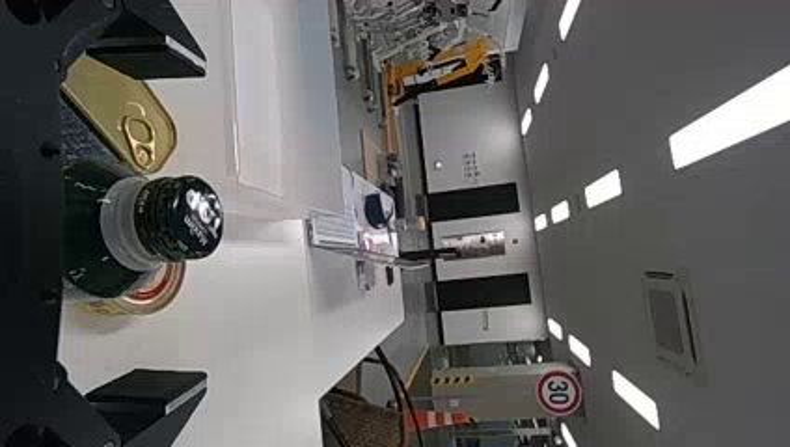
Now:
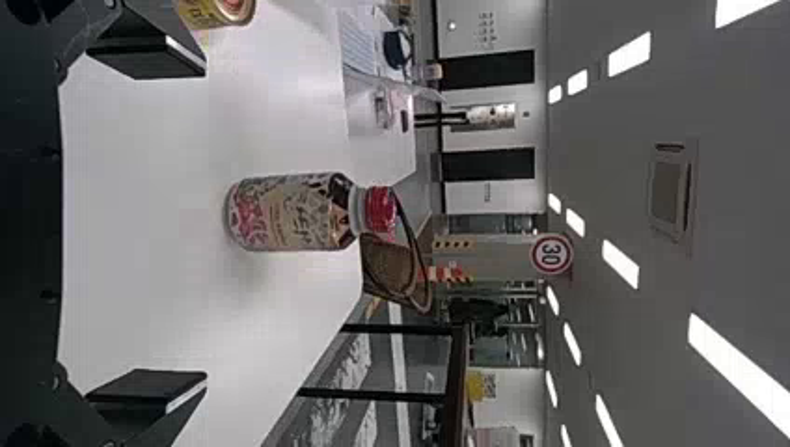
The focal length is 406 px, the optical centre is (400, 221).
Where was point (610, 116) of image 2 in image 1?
[596, 243]
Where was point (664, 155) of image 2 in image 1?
[654, 282]
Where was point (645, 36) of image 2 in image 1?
[614, 173]
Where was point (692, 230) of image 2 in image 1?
[703, 362]
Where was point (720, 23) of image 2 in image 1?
[678, 164]
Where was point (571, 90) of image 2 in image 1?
[555, 219]
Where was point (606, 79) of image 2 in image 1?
[586, 210]
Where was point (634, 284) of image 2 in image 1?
[655, 423]
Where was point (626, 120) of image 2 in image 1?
[613, 247]
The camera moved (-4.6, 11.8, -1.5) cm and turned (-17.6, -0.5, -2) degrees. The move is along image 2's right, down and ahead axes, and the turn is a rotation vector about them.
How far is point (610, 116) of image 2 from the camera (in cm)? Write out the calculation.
Same point in image 1: (596, 243)
Lens distortion: small
With the camera's turn undone = (596, 243) rotated by (17.6, 0.5, 2) degrees = (607, 123)
Shift in y = 123 − 116 = 7 px, too small to triangulate
Depth ≈ 510.4 cm
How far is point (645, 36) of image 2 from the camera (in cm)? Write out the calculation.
Same point in image 1: (614, 173)
Lens distortion: small
With the camera's turn undone = (614, 173) rotated by (17.6, 0.5, 2) degrees = (641, 45)
Shift in y = 45 − 36 = 9 px, too small to triangulate
Depth ≈ 403.6 cm
